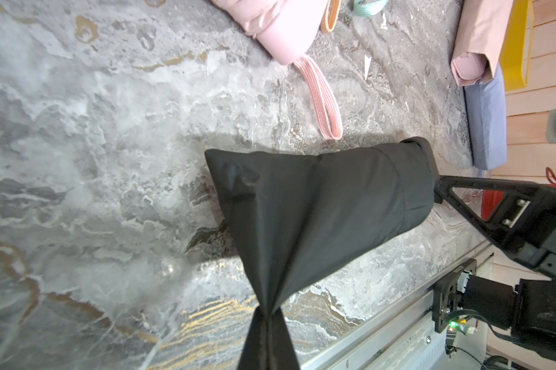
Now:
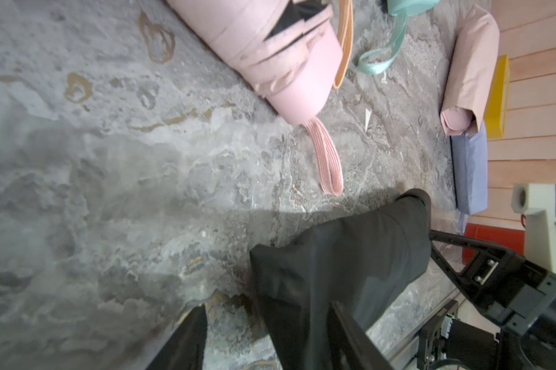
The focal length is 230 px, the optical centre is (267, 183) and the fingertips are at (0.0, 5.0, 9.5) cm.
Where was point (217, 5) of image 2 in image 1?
out of view
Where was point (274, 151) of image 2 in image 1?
[270, 95]
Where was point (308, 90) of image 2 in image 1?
[295, 22]
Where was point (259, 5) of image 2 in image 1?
out of view
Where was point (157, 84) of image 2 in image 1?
[154, 27]
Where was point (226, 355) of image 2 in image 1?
[238, 281]
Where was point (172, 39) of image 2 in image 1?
out of view
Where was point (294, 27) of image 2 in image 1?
out of view
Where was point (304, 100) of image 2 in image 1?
[292, 35]
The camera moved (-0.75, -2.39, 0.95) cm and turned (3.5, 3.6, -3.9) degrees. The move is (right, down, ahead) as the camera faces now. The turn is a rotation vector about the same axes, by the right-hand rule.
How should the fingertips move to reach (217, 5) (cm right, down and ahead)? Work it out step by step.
Match in image 1: out of view, so can't triangulate
Depth ≈ 7.7 cm
Right of the camera ≈ -1.7 cm
Down from the camera ≈ -5.6 cm
From the fingertips = (right, down, depth) − fingertips = (-1.7, -5.6, 7.7) − (0.0, 5.0, 9.5) = (-1.7, -10.6, -1.8) cm
Would the fingertips close on that exact spot? no
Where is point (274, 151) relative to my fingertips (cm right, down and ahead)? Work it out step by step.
Match in image 1: (270, 95)
Lens distortion: small
Corrected for the turn = (270, 95) rotated by (-3.5, -3.6, 3.9) degrees = (261, 111)
Disparity in y = 111 − 151 = -40 px
Pixels from centre = 111 − 183 = -72 px
Depth = (focal length × move down − pixels from centre × move ahead) ÷ disparity = (230 × (-2.39) − (-72) × 0.95) ÷ (-40) = (-549.7 − (-68.4)) ÷ (-40) = -481.3 ÷ (-40) = 12.0 cm
Right of the camera = (x − centre x) × depth ÷ focal length = (274 − 267) × 12.0 ÷ 230 = 0.4 cm
Down from the camera = (y − centre y) × depth ÷ focal length = (151 − 183) × 12.0 ÷ 230 = -1.7 cm
From the fingertips = (right, down, depth) − fingertips = (0.4, -1.7, 12.0) − (0.0, 5.0, 9.5) = (0.4, -6.7, 2.5) cm
Would the fingertips close on that exact spot? no
